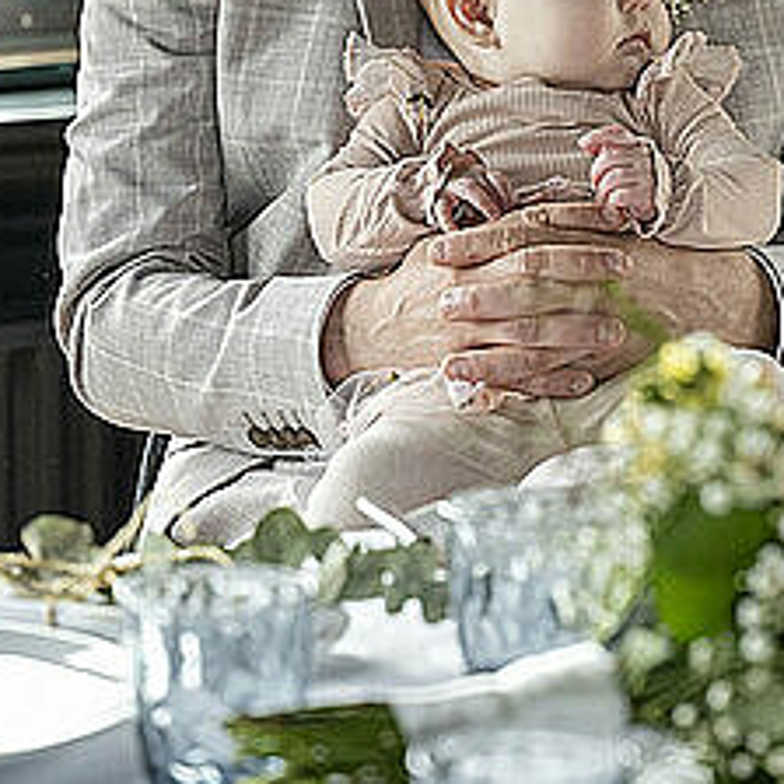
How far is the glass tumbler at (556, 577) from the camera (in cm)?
162.6
